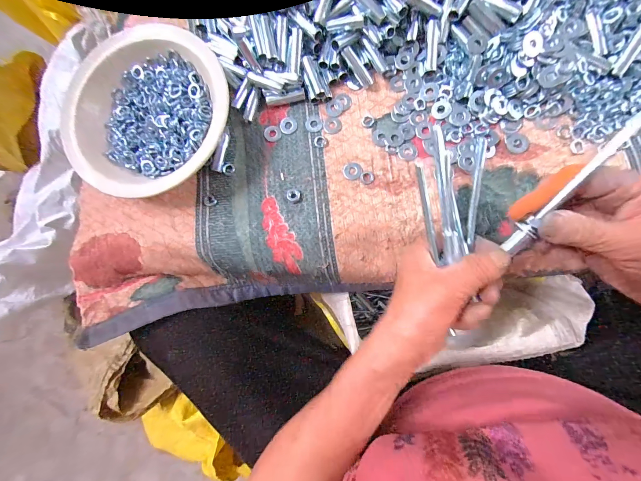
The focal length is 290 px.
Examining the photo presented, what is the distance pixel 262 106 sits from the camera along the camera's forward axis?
31.2 centimetres

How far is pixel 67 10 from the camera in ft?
1.649

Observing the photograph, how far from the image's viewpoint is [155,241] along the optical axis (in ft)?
0.949

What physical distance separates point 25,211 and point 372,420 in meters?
0.862

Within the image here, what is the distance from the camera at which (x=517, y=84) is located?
0.265m

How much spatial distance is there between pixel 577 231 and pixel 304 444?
10.29 inches

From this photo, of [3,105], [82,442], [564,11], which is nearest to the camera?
[564,11]

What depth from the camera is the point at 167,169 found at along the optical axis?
0.285m

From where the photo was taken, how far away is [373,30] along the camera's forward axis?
0.900 feet

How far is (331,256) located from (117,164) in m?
0.234

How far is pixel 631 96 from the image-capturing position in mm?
254

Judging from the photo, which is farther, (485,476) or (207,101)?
(207,101)

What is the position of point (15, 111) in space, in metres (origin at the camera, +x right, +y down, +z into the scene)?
(-0.732, -0.310, 0.685)

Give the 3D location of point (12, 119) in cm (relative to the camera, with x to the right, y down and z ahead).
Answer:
(-73.9, -29.1, 68.7)

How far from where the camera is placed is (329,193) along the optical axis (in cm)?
29.3

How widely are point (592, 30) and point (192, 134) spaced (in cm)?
37.8

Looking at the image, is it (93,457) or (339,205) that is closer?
(339,205)

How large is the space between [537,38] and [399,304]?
25.9 centimetres

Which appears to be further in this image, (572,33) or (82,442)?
(82,442)

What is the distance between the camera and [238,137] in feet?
1.022

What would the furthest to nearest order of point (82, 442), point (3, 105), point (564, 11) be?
point (82, 442) → point (3, 105) → point (564, 11)

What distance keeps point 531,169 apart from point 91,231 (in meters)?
0.454

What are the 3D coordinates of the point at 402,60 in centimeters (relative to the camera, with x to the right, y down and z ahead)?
(8.5, -18.6, 29.4)
